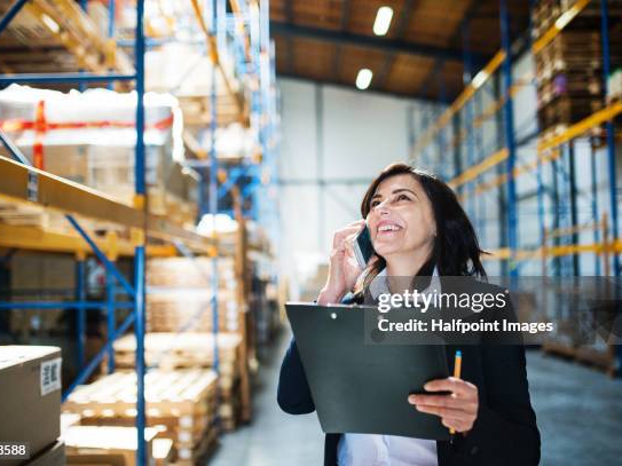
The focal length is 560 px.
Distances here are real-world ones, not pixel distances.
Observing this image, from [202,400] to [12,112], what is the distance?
2.69 metres

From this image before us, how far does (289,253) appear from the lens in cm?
2125

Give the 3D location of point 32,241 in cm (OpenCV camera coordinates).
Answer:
(-222, 6, 441)

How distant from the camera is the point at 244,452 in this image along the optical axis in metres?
5.20

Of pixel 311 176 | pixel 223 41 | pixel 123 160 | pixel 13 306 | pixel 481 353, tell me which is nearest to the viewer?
pixel 481 353

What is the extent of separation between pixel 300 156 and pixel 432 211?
19838 millimetres

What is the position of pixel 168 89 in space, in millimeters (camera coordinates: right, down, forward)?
(-1553, -1565, 6071)

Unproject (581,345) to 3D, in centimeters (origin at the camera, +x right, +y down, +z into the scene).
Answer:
(470, 195, 978)

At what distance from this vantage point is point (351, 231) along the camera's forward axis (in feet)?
6.92

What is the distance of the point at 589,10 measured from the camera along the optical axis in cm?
917

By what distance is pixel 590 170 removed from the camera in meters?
12.8

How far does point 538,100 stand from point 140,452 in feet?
32.4

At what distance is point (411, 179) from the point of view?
204 centimetres

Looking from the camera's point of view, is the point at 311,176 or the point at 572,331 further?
the point at 311,176

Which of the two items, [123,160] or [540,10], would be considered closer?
[123,160]

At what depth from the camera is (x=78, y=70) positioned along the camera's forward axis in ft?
18.3

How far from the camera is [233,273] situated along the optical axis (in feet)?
22.8

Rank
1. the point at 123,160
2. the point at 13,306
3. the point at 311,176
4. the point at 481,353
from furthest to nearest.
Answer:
the point at 311,176
the point at 123,160
the point at 13,306
the point at 481,353

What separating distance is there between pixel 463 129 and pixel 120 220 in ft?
55.4

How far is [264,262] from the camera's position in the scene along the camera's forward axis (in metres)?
15.7

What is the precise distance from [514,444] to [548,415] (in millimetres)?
5561

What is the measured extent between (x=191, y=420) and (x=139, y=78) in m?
2.71

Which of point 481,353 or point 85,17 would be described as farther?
point 85,17
